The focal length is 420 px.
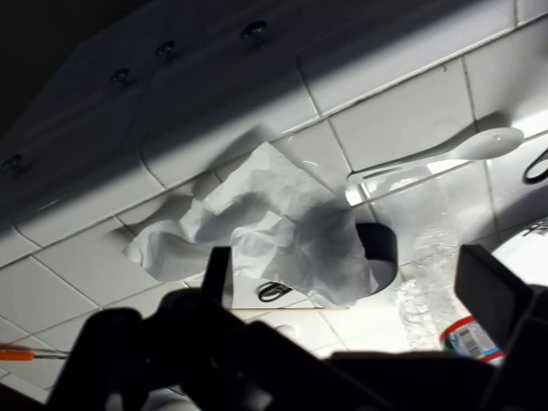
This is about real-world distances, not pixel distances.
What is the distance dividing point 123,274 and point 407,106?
13.31 inches

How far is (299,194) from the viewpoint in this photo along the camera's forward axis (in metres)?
0.40

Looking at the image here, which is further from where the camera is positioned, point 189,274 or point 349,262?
point 189,274

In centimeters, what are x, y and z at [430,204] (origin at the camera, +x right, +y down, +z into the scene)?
(15.5, -0.1, 41.7)

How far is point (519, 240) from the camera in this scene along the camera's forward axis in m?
0.42

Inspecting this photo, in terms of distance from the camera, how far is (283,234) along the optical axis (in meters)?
0.43

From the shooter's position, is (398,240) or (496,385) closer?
(496,385)

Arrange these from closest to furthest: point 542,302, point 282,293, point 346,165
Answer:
point 542,302 < point 346,165 < point 282,293

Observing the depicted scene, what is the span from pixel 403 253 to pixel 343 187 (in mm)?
123

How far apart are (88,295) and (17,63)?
100.3 cm

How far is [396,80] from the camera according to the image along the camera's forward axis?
1.083ft

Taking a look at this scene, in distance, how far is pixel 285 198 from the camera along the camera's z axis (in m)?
0.40

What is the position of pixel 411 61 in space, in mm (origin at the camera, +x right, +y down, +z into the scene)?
(105, -110, 321)

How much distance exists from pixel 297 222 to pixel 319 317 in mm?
168

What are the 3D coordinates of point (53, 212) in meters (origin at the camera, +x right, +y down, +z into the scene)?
(-0.210, 0.007, 0.396)

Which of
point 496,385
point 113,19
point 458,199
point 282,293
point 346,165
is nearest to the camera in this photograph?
point 496,385

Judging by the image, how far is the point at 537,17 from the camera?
0.31m

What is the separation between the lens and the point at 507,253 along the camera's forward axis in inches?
17.05

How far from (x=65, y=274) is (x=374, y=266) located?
1.085 feet

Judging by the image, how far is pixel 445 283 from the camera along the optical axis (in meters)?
0.44

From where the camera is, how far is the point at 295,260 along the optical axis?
17.15 inches

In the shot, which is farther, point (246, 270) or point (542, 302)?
point (246, 270)

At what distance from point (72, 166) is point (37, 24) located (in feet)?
3.01
